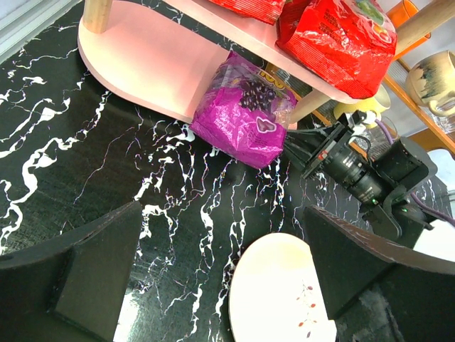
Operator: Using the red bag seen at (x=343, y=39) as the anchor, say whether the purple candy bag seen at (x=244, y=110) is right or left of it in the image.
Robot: left
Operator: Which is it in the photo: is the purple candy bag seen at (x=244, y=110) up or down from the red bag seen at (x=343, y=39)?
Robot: down
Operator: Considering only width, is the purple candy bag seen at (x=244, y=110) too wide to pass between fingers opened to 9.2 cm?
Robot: yes
